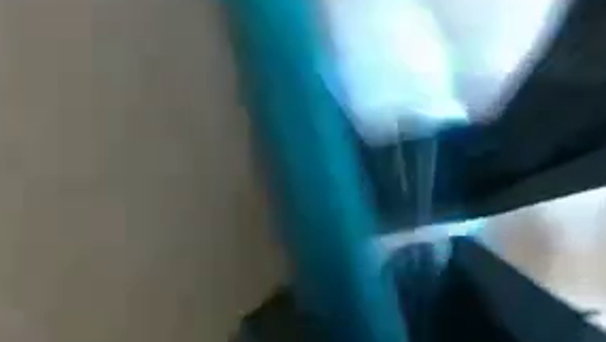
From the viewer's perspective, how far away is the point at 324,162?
0.07 m

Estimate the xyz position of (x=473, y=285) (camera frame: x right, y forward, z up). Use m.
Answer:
(0.021, 0.084, -0.014)

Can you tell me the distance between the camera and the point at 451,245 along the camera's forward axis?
10.0cm

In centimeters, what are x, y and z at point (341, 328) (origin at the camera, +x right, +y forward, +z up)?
(0.4, 7.2, -1.6)

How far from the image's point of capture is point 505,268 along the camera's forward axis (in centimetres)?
9.0

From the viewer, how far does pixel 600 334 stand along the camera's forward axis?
70 mm

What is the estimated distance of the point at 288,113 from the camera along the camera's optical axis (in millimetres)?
72

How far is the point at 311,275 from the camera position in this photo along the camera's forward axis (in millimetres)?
74

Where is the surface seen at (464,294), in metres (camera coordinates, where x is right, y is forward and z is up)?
(0.020, 0.085, -0.015)

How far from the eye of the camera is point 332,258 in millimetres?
73

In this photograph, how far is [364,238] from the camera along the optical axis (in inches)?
2.92

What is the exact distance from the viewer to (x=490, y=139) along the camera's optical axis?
117 millimetres
